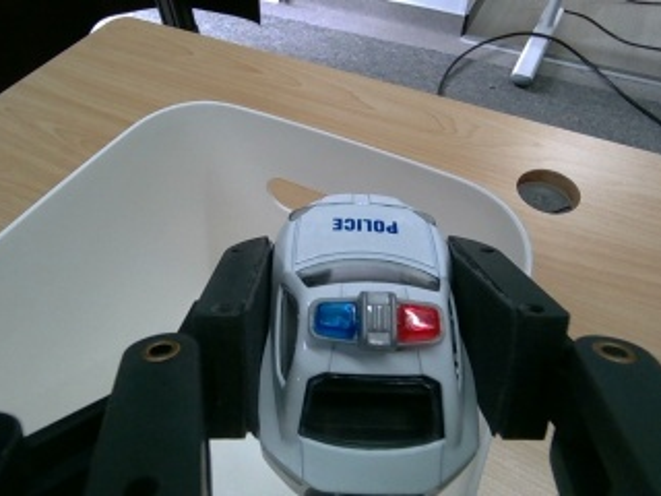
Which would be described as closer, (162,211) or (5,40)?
(162,211)

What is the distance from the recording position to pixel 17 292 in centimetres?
17.6

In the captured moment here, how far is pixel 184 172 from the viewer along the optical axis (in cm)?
23.1

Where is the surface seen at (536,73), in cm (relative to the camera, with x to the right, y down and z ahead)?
(69.1, -58.7, 152.0)

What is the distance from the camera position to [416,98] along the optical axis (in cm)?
44.5

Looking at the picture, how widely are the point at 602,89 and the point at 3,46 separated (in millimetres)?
1732

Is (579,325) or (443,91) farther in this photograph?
(443,91)

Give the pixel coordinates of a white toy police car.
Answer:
(362, 331)

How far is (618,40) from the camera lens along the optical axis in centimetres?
166.7

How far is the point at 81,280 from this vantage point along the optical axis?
204 millimetres

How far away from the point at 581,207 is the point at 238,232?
0.273m

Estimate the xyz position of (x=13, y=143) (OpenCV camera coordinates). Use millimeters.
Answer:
(-302, -99, 416)

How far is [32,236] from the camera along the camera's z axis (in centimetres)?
17.3

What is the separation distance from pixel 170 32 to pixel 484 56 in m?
1.386

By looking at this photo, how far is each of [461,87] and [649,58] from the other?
698 millimetres

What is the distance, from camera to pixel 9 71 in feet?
3.467

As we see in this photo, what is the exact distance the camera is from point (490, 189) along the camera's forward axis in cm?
37.5

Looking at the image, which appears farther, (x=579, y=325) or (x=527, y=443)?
(x=579, y=325)
